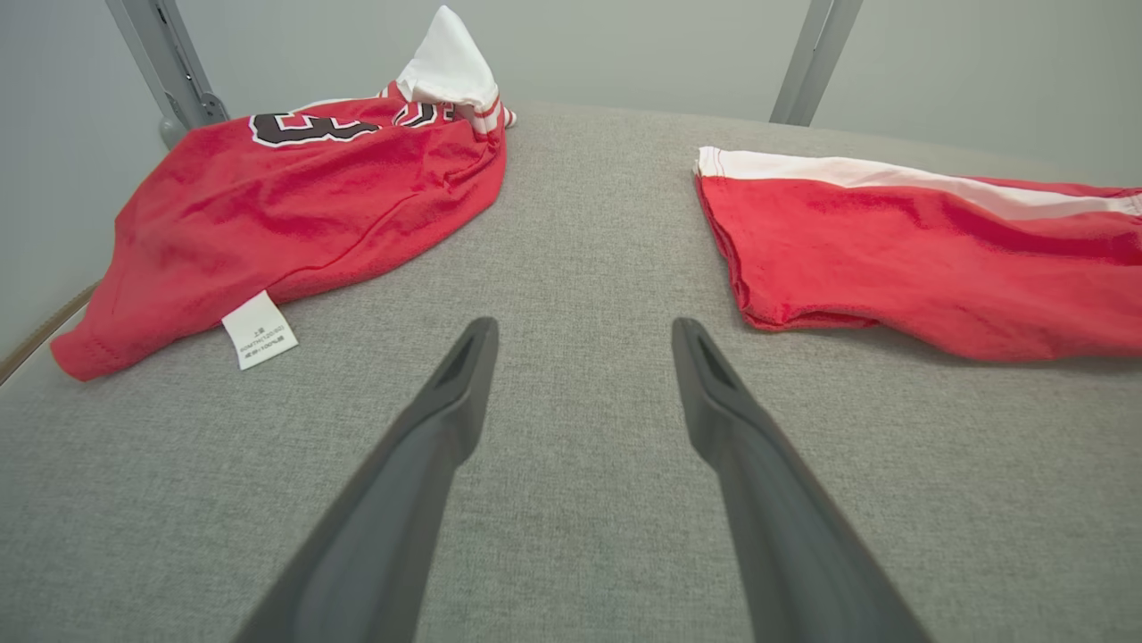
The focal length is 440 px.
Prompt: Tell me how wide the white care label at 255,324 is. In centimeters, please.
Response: 2.7

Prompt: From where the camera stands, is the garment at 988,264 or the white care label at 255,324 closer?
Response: white care label

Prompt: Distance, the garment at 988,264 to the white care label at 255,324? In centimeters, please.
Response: 40.5

